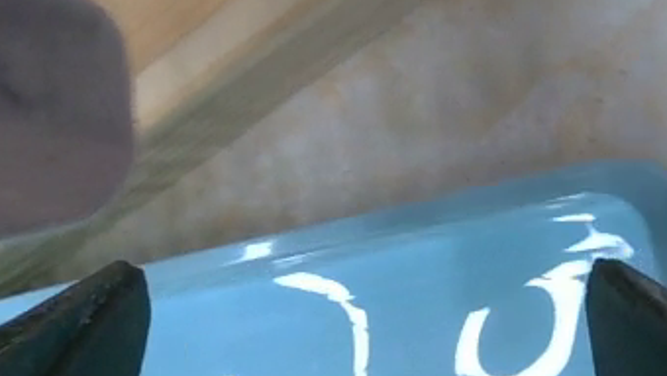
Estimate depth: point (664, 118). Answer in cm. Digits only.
23.0
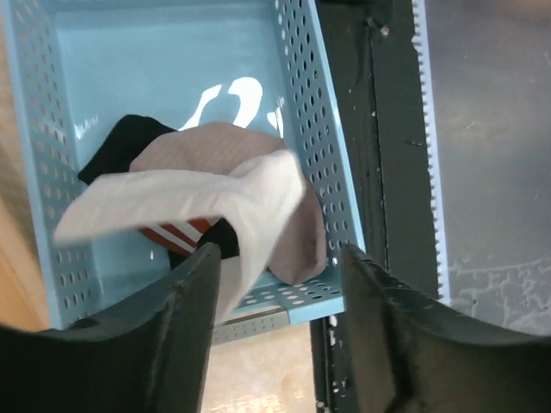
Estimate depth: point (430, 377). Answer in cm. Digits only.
6.2
